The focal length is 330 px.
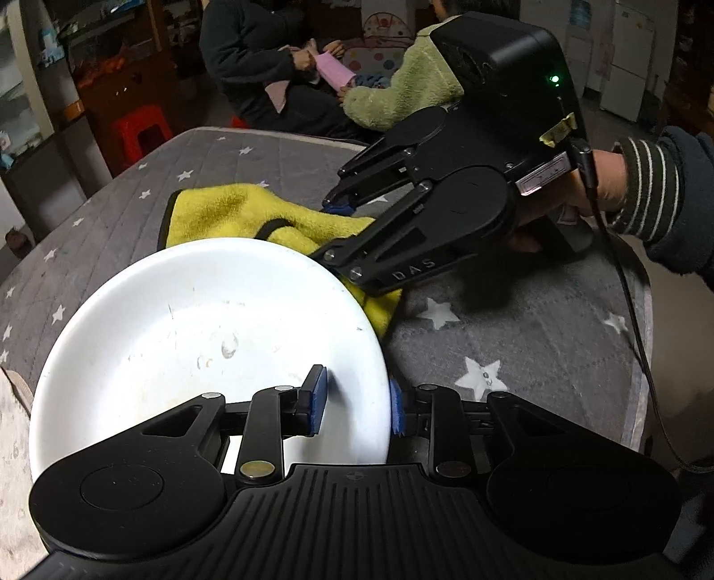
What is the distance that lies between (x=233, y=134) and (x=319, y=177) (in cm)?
22.9

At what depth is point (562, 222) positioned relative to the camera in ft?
0.64

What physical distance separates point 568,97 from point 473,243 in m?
0.08

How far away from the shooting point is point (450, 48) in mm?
126

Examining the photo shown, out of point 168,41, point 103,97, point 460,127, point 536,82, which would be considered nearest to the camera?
point 536,82

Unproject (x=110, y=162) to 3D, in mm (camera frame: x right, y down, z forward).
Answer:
(-1569, -842, 1574)

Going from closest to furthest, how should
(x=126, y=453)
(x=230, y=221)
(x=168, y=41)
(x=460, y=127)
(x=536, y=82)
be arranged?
(x=126, y=453), (x=536, y=82), (x=460, y=127), (x=230, y=221), (x=168, y=41)

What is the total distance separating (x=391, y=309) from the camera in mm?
193

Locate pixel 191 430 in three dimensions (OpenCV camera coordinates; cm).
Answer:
(-4.1, 3.4, 7.1)

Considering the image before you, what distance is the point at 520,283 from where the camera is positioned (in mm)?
217

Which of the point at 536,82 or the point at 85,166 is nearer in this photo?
the point at 536,82

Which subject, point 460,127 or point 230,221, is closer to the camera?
point 460,127

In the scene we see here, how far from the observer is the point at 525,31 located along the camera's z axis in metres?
0.09

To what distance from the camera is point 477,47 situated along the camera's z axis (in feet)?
0.33

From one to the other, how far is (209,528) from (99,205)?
501 mm

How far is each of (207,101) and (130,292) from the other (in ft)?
12.21

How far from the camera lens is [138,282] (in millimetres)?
188

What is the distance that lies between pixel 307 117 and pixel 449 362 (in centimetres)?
93.1

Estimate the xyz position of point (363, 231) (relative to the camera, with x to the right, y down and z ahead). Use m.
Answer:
(0.004, -0.032, 0.170)

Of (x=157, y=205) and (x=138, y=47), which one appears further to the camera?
(x=138, y=47)

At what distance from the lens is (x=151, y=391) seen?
16.9 cm

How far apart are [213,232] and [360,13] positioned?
3.99m

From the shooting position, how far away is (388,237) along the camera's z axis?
16.8 cm
